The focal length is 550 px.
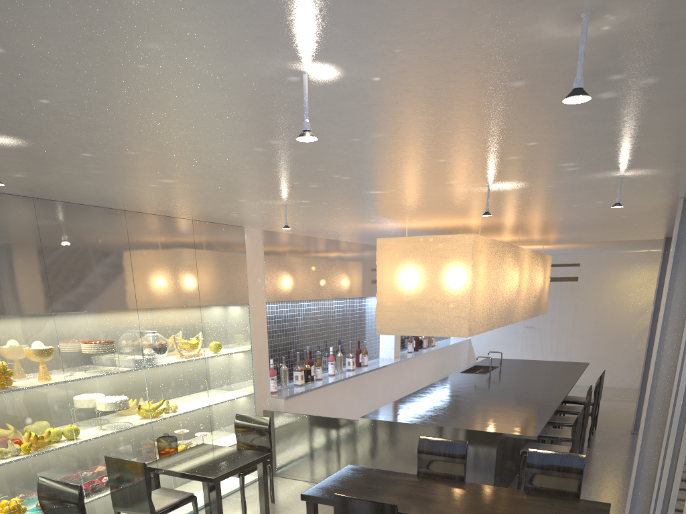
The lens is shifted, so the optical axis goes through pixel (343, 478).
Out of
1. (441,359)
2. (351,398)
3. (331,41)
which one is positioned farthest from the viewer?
(441,359)

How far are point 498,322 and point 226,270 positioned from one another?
1.41 metres

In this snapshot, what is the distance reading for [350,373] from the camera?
362 cm

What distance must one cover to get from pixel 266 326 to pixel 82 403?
1.16 m

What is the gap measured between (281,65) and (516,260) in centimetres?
267

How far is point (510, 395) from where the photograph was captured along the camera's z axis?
3.11m

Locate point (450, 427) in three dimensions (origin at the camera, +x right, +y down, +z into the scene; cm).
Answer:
(48, -23, 244)

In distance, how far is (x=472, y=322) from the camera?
2.43 metres

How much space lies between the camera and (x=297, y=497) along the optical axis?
2.67 m

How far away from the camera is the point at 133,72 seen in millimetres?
704

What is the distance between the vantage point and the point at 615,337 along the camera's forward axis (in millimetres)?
5298

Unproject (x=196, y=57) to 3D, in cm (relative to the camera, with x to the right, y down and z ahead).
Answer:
(-18, -50, 66)

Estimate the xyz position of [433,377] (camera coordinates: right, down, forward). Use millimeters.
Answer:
(821, -917, 5019)

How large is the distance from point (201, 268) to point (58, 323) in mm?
733

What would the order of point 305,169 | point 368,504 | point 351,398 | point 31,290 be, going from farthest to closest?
1. point 351,398
2. point 31,290
3. point 368,504
4. point 305,169

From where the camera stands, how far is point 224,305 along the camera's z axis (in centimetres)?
248

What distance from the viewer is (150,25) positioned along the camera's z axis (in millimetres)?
579

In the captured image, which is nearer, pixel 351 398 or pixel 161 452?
pixel 161 452

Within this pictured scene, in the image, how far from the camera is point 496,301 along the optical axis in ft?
9.13

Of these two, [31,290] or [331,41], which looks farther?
[31,290]

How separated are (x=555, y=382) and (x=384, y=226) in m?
1.61

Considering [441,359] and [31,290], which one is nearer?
[31,290]

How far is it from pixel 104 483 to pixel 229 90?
1.56 meters
